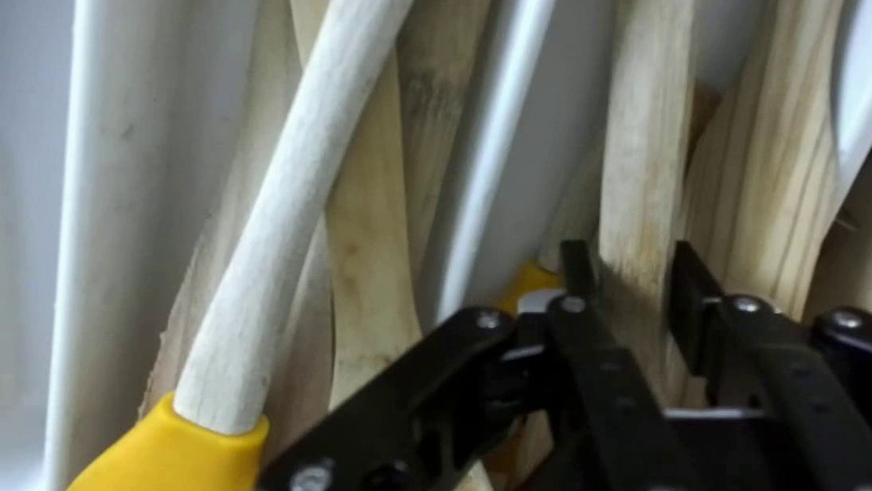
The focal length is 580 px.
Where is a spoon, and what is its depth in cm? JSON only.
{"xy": [650, 111], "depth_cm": 15.1}
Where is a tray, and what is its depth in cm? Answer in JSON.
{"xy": [497, 143], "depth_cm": 14.9}
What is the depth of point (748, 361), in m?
0.107
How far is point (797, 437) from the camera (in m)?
0.081
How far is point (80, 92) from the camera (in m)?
0.128
